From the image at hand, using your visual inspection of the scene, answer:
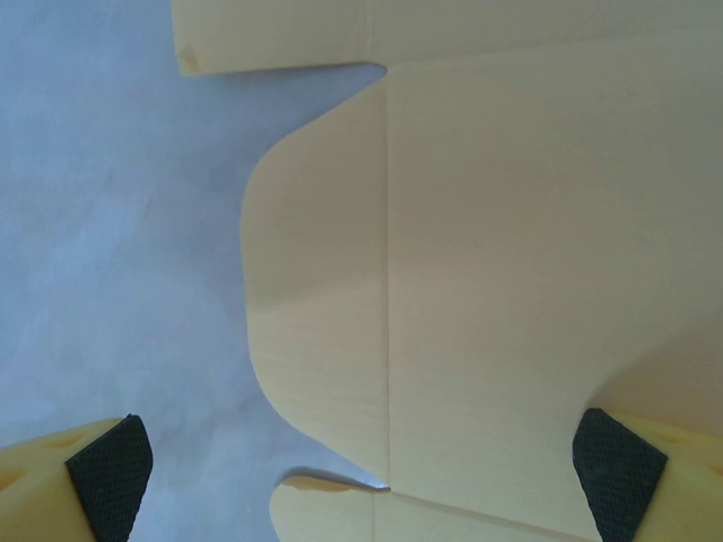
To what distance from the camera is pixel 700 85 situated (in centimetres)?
7.5

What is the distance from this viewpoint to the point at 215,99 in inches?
4.37

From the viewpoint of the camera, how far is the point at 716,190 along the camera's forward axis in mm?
78

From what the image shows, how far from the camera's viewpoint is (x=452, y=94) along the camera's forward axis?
3.56 inches

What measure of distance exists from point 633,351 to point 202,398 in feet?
0.373

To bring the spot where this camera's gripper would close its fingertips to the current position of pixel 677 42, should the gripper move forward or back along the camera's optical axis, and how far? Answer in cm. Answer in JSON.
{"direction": "back", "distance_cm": 1.7}

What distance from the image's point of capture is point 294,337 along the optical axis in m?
0.117

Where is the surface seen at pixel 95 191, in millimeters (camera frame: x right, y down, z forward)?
(-79, -24, 133)

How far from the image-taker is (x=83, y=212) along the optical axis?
0.448 feet

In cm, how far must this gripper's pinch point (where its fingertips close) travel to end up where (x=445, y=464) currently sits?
2.8

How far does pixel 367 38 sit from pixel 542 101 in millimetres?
39

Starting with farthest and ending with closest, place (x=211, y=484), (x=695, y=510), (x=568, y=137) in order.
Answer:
(x=211, y=484)
(x=568, y=137)
(x=695, y=510)

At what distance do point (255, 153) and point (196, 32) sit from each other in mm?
33

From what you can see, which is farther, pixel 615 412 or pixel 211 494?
pixel 211 494

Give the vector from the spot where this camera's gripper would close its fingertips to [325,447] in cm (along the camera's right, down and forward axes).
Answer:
(-1.0, 1.3, 2.8)

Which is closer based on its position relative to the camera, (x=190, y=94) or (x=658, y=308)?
(x=658, y=308)

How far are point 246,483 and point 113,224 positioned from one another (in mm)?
88

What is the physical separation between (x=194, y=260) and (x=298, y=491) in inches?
2.86

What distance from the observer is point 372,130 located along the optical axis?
0.322ft

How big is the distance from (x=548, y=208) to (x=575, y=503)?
0.217ft

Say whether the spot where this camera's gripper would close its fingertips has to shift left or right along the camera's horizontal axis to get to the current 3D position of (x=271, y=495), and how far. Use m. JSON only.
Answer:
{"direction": "left", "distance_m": 0.027}

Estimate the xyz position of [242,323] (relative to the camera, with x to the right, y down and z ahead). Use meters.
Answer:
(-0.031, 0.014, 0.122)

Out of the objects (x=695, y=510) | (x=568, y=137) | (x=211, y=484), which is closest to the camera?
(x=695, y=510)

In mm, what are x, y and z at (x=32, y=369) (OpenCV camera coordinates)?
(-120, 36, 163)

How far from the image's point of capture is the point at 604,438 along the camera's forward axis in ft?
0.271

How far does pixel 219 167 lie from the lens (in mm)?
115

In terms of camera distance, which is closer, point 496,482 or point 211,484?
point 496,482
